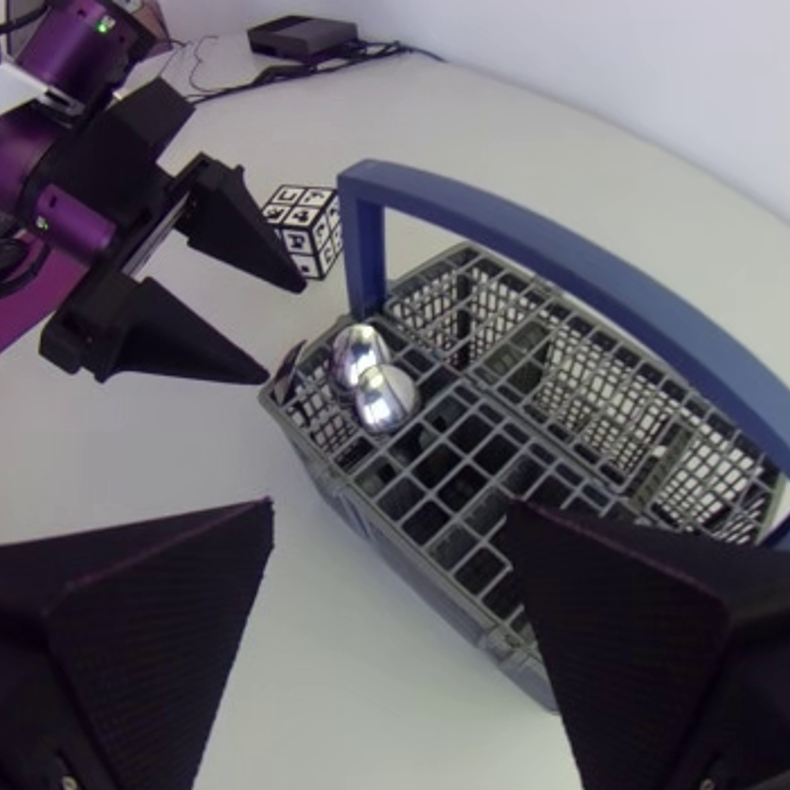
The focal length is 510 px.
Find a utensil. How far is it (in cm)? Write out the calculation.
Position in the image: (388, 397)
Edges: (387, 365), (387, 433)
Size in the image = 433 − 365 = 68 px
True size ≈ 2.9 cm
Distance from the camera = focal length × true size / size in the image = 510 × 2.9 / 68 = 21.8 cm
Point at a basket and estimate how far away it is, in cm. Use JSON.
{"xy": [509, 352], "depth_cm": 24.3}
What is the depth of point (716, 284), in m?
0.410
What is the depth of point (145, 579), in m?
0.061
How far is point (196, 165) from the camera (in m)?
0.263
